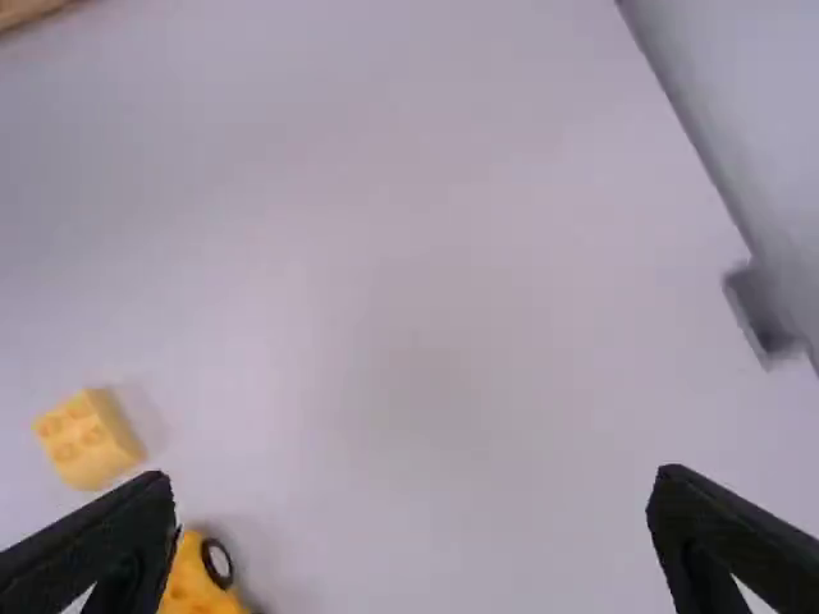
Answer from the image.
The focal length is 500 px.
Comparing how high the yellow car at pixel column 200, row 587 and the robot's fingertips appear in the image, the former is lower.
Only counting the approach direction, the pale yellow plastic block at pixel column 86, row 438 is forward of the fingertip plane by 13.0 cm.
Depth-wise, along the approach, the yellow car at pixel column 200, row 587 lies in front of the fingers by 9.1 cm.
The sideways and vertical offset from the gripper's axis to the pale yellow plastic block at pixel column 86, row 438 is 16.8 cm left and 9.6 cm down.
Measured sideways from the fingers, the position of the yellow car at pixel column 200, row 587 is 10.5 cm left.
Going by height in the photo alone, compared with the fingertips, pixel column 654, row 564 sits lower.
